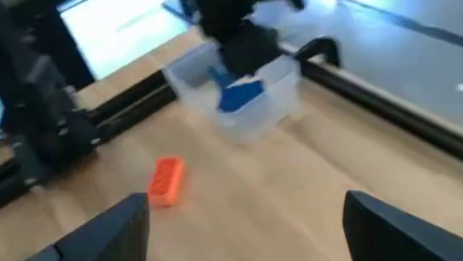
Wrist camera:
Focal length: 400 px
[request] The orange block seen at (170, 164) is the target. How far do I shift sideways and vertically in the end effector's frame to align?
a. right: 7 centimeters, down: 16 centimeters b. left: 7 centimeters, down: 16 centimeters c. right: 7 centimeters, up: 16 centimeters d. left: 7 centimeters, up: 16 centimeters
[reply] b.
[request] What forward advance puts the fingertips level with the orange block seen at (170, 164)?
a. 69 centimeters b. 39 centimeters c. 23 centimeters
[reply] b.
